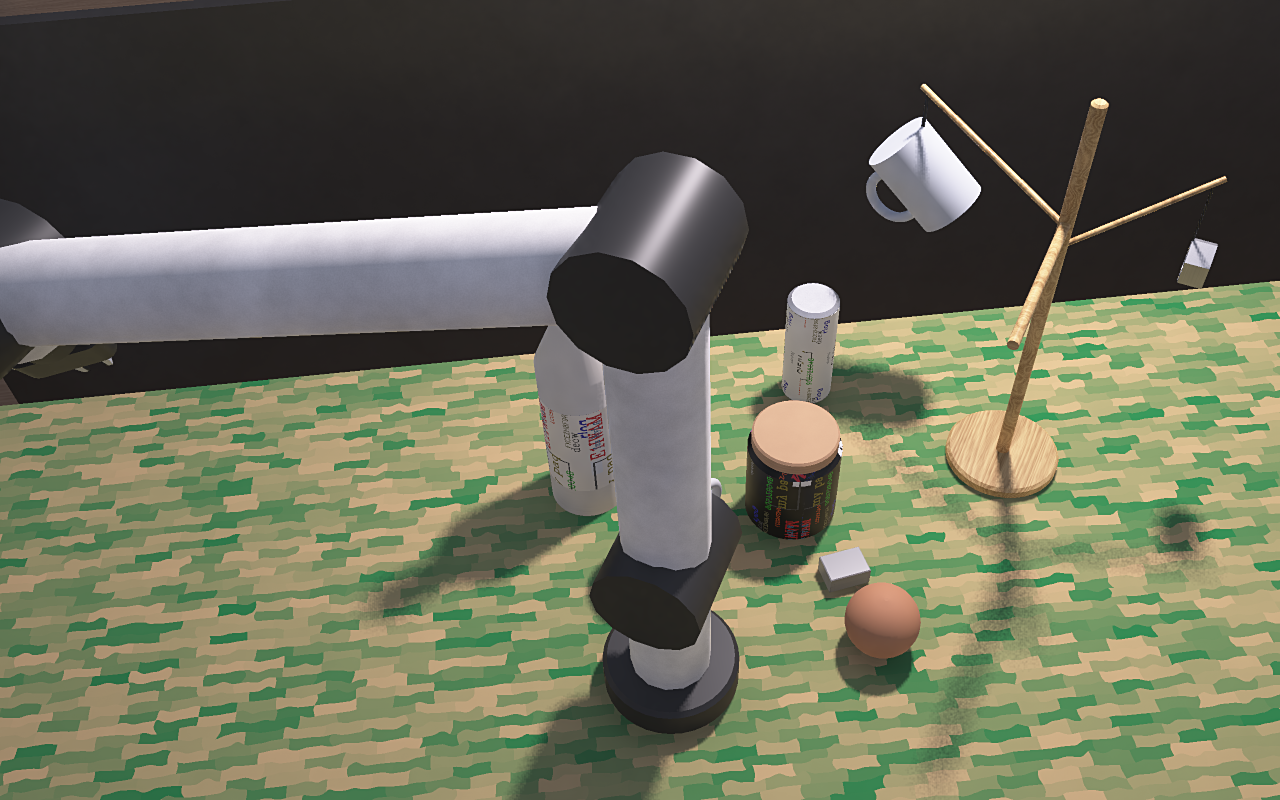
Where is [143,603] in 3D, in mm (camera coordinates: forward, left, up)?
(1148, 478, -196)

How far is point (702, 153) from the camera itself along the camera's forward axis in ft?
5.244

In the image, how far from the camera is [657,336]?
27.12 inches

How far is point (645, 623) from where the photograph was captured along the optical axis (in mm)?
926

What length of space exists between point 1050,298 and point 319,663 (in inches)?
29.11

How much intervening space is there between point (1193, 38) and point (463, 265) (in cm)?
123.6

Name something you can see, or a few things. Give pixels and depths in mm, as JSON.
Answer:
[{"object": "mug", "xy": [921, 177], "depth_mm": 1114}, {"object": "ball", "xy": [882, 620], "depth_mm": 1032}]

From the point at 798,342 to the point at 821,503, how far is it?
18.3 cm

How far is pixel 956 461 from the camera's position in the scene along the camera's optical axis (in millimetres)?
1210

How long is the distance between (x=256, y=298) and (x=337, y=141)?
853 mm

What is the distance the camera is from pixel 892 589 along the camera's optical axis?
105.0 centimetres

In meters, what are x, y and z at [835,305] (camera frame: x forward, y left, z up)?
(1.200, -0.197, 0.095)

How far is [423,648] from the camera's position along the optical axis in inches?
43.36

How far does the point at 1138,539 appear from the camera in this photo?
3.783ft

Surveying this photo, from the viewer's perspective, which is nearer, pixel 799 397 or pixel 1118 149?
pixel 799 397

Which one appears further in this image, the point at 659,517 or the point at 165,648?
the point at 165,648

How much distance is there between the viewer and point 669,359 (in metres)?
0.699

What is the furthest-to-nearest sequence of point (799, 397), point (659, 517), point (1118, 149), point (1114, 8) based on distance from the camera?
point (1118, 149) > point (1114, 8) > point (799, 397) > point (659, 517)
